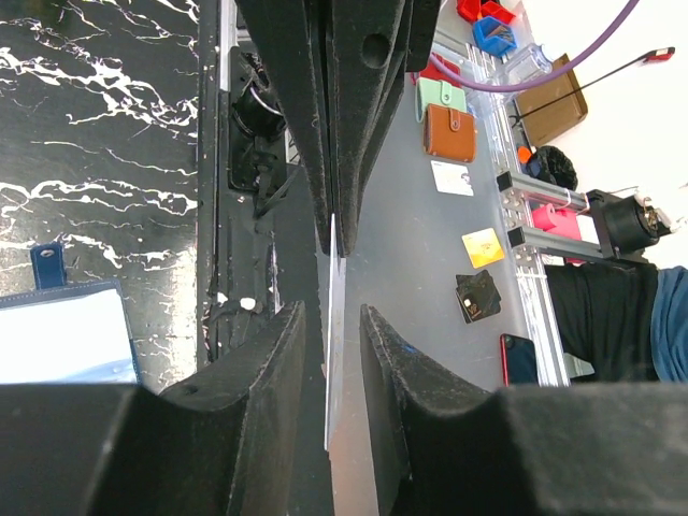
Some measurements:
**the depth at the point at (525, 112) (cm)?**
240.7 centimeters.

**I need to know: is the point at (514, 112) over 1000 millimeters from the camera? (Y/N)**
Y.

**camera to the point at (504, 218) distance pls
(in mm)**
738 millimeters.

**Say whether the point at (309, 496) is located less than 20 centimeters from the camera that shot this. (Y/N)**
N.

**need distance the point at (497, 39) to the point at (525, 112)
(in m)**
0.479 meters.

